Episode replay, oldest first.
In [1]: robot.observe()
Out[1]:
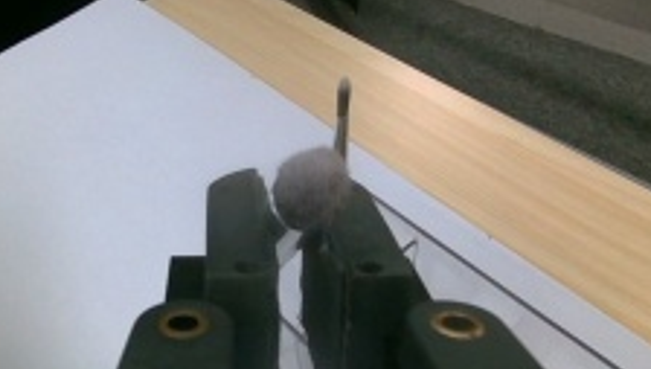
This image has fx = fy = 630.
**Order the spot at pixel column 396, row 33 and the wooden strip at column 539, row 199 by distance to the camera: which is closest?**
The wooden strip at column 539, row 199

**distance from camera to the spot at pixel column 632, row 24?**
1.531 metres

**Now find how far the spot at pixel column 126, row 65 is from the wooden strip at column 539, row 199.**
0.303 metres

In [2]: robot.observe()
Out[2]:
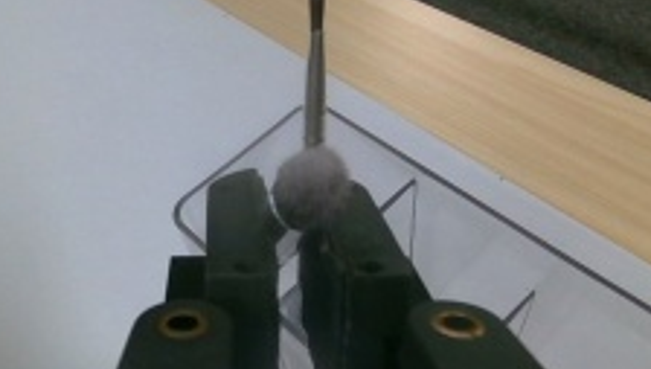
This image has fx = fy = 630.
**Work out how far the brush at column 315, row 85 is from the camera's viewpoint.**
0.192 metres

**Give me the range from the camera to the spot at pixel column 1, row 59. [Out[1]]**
0.487 metres

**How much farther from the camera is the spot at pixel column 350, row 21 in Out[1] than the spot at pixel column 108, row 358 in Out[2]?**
1.318 metres

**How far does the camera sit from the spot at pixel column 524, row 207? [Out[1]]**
0.392 metres

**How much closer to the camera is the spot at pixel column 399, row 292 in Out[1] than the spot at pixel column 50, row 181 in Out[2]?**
0.244 metres

